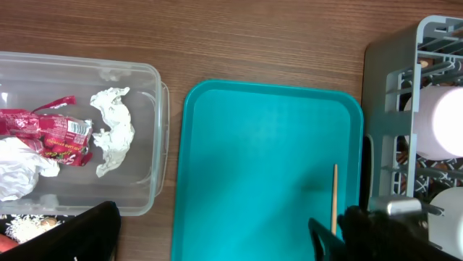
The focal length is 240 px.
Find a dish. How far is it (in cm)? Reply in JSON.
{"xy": [442, 124], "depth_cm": 32.6}
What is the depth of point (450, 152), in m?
0.330
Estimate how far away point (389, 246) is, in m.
0.068
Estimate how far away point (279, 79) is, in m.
0.407
